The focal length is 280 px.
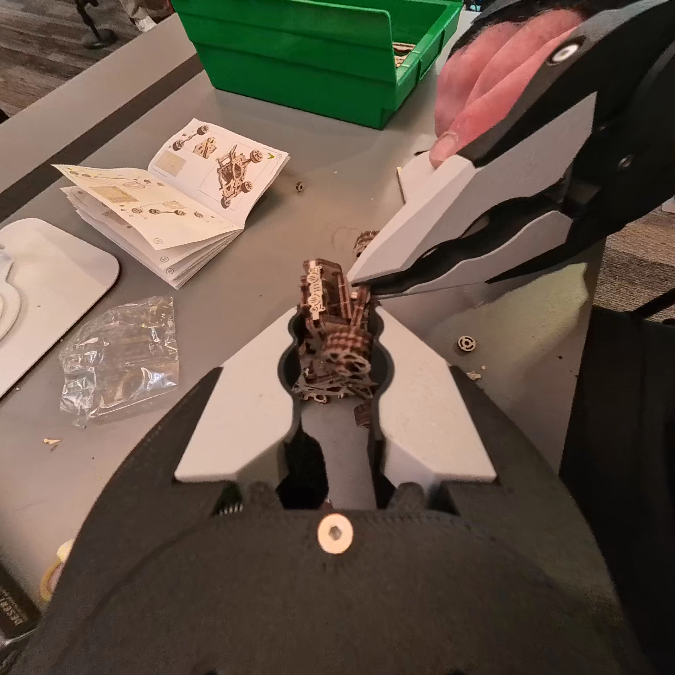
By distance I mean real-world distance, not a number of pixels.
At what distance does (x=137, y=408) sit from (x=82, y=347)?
0.065m

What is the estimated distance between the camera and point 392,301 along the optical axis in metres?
0.243

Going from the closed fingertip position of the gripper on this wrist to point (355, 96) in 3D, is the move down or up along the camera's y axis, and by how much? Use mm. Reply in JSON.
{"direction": "up", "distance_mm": 256}

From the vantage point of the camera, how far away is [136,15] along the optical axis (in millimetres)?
2060

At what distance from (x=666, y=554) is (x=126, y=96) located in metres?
0.728

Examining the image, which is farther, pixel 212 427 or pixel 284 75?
pixel 284 75

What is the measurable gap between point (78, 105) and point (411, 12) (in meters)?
0.484

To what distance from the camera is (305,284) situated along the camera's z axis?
5.10 inches

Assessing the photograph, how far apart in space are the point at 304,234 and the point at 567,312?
9.43 inches

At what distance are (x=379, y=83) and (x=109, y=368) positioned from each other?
0.370 metres

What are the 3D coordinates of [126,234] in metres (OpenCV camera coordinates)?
(-0.190, -0.093, 0.254)

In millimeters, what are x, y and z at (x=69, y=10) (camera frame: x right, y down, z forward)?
(-2221, -2717, 2350)

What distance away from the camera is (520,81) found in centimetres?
10.7

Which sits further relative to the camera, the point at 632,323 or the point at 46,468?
the point at 632,323

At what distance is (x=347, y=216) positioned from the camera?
288 millimetres

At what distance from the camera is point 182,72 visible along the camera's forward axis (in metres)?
0.431

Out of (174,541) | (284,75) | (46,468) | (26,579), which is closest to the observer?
(174,541)

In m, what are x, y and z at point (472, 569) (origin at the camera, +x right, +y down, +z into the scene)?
(0.021, 0.037, 0.045)

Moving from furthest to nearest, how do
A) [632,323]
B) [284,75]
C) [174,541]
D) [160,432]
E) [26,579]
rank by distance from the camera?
1. [284,75]
2. [632,323]
3. [26,579]
4. [160,432]
5. [174,541]

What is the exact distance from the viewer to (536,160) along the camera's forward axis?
0.102 m

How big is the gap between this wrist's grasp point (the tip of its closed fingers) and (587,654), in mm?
132

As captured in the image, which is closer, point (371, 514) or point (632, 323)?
point (371, 514)

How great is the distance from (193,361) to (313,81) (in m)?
0.341

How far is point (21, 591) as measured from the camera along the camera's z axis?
0.562 feet

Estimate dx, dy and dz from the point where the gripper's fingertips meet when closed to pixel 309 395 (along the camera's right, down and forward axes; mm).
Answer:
(-20, 57, 50)

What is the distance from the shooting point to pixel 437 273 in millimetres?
131

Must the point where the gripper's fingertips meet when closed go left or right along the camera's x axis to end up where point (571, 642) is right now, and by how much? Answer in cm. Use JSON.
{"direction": "right", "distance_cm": 3.2}
